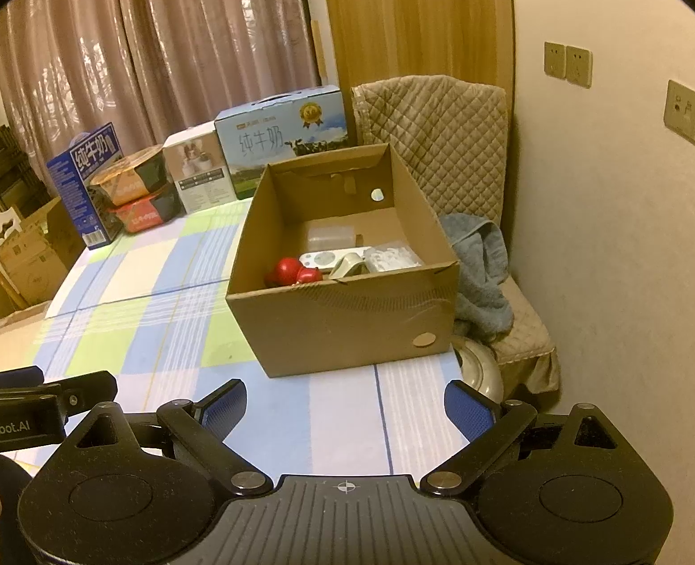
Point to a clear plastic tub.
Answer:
[329, 236]

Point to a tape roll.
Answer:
[349,267]

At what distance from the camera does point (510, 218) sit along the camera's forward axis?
3.252 ft

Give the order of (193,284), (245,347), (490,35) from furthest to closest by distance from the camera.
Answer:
(490,35) > (193,284) > (245,347)

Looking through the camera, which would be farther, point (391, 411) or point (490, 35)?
point (490, 35)

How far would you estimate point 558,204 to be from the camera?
72.3cm

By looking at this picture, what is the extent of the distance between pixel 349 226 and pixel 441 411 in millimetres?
321

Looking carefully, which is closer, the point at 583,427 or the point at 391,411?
the point at 583,427

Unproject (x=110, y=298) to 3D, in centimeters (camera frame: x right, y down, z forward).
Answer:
(-46.4, 2.3, 53.5)

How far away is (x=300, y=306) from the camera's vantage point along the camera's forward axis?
0.962 ft

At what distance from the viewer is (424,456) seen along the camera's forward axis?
276mm

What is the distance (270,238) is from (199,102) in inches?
54.59

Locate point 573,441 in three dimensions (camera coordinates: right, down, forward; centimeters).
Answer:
(5.4, 3.6, 5.9)

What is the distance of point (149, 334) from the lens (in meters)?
0.450

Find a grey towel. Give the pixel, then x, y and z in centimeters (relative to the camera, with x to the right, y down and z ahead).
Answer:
(481, 271), at (33.4, -2.9, 78.9)

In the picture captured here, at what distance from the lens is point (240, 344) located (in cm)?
41.4

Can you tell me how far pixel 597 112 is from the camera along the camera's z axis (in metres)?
0.488

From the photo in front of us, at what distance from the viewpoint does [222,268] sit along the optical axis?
54.3cm

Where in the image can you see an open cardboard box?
(347, 325)

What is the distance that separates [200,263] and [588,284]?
0.855 meters

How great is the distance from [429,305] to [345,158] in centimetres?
32.9
